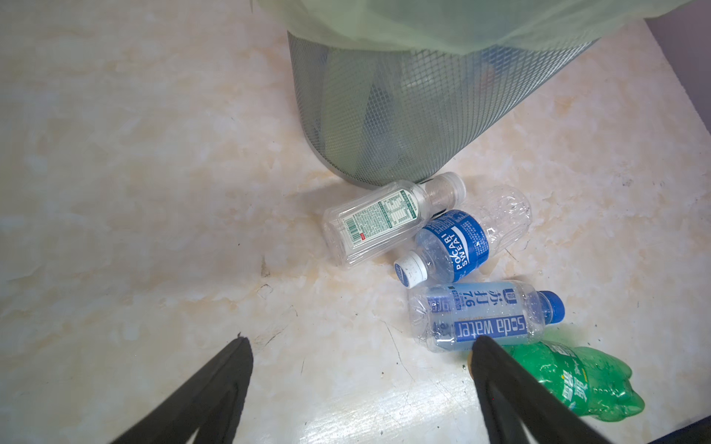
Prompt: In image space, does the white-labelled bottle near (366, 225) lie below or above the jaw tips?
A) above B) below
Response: A)

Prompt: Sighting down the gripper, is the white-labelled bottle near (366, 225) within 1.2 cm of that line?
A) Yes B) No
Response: B)

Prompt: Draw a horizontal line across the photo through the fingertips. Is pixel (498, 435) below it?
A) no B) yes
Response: B)

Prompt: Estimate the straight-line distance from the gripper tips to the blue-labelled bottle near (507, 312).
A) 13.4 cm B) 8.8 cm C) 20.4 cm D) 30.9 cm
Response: C)

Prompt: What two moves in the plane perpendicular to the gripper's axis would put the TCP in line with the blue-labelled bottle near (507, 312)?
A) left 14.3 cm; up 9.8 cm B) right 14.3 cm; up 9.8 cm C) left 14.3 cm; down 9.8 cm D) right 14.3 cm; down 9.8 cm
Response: D)

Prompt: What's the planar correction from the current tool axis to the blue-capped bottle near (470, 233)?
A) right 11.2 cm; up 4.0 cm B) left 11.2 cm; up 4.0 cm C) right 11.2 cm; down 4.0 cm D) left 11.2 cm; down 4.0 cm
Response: C)

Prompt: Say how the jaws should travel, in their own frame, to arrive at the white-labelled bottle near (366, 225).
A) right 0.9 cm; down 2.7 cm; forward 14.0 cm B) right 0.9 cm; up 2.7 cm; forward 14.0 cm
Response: A)

